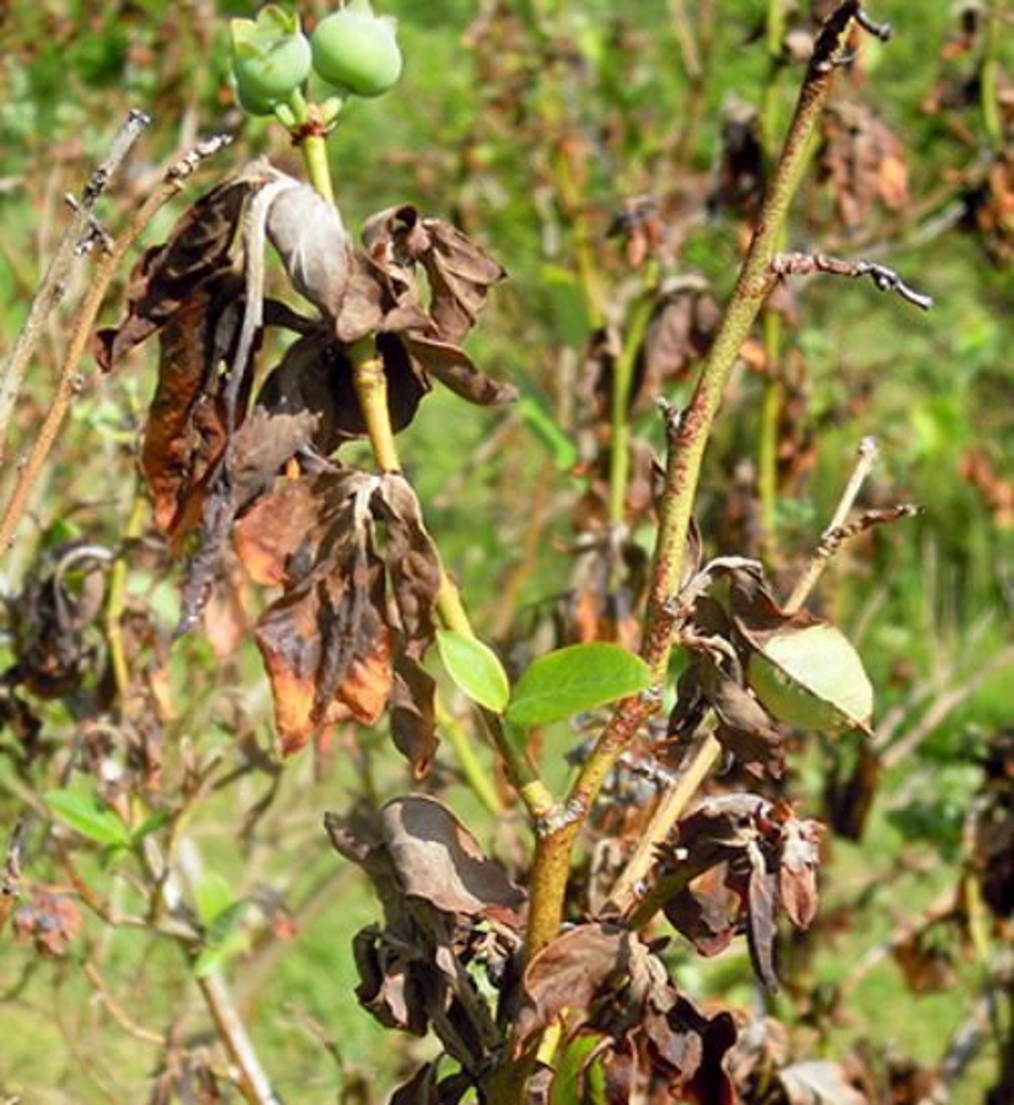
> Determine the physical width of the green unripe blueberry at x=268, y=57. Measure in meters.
0.008 meters
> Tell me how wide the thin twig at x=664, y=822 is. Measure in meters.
0.003 meters
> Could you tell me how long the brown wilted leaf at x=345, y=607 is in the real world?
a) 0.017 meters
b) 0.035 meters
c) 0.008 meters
b
